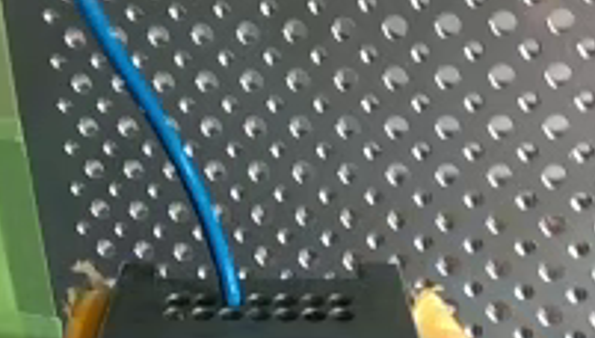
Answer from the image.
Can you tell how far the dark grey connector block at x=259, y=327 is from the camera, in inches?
4.7 in

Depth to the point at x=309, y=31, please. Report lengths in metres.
0.359 m

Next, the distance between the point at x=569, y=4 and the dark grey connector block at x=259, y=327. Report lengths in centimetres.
24.9 cm

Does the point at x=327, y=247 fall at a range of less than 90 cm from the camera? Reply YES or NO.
YES

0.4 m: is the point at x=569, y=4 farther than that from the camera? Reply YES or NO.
NO

